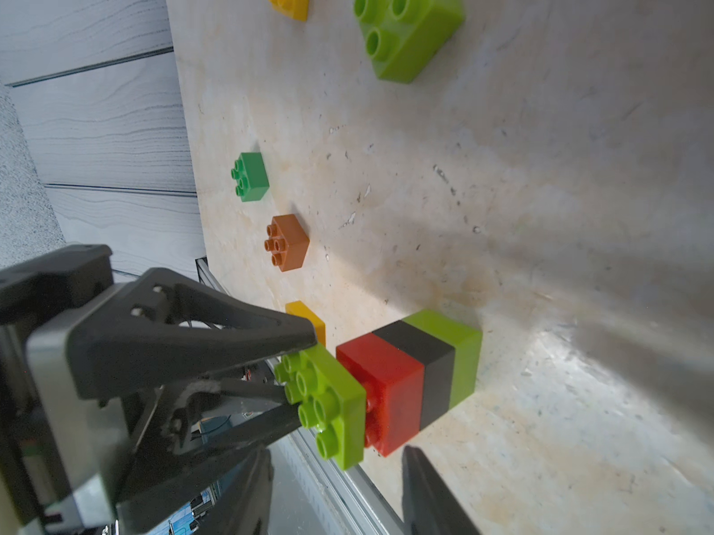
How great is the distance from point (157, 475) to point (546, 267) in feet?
0.50

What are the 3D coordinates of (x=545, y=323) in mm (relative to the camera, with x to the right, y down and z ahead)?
(67, 19, 112)

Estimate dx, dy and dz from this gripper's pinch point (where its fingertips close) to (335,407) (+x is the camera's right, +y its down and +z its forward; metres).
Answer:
(-0.002, -0.011, 0.009)

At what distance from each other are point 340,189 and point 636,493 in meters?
0.18

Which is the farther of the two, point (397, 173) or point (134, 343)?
point (397, 173)

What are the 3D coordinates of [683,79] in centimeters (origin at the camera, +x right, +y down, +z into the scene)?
(7.6, -4.1, 7.9)

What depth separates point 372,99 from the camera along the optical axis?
15.7 centimetres

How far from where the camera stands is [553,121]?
0.10 meters

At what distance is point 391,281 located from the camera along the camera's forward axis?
0.17 m

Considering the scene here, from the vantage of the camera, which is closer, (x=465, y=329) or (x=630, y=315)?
(x=630, y=315)

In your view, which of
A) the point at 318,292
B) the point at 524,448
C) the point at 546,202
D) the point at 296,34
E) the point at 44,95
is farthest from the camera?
the point at 44,95

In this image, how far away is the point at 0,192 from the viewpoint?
1.455 feet

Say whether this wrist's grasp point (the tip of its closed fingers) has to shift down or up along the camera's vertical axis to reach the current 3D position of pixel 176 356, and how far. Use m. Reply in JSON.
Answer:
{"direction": "up", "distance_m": 0.030}

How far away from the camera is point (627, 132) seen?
8.7 cm

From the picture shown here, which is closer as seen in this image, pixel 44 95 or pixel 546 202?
pixel 546 202

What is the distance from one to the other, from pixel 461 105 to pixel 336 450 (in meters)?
0.13

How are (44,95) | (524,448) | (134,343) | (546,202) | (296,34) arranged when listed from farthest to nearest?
(44,95) → (296,34) → (524,448) → (546,202) → (134,343)

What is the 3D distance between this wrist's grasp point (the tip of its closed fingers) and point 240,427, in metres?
0.05

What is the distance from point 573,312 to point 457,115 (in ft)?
0.26

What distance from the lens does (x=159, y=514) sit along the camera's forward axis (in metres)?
0.10

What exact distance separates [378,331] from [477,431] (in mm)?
68

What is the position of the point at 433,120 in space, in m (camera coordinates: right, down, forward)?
(0.032, -0.057, 0.132)

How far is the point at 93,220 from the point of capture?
1.707ft

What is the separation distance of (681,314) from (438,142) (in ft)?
0.30

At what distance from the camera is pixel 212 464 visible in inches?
4.20

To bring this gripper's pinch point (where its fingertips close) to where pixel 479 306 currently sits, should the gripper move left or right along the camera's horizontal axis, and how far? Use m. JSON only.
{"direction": "right", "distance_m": 0.057}

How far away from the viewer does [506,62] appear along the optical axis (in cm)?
10.7
